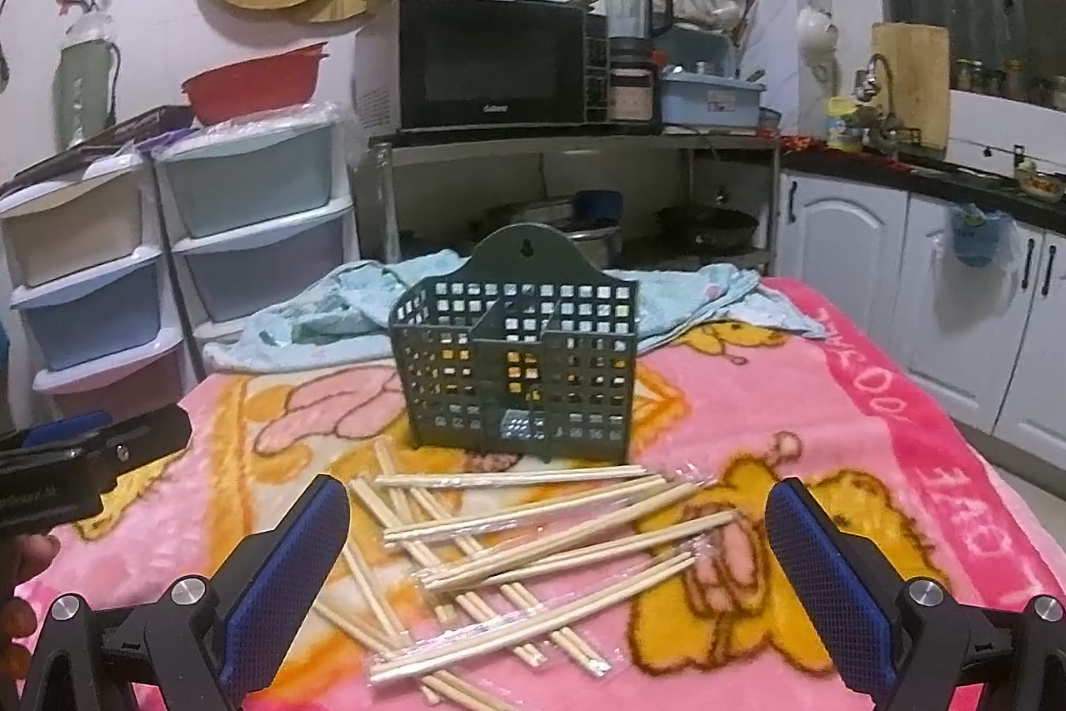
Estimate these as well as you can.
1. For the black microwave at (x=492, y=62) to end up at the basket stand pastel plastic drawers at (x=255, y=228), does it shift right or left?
left
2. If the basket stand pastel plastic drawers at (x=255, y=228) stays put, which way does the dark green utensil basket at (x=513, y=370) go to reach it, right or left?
left
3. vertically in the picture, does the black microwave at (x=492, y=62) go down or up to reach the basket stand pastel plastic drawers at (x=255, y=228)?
down
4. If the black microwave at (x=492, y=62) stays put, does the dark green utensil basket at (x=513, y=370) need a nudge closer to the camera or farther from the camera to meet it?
farther
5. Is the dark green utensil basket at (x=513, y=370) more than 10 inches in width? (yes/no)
no
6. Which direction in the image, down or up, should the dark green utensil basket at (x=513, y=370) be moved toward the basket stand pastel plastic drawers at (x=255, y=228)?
up
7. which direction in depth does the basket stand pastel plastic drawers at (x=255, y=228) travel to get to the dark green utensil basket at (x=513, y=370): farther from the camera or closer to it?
closer
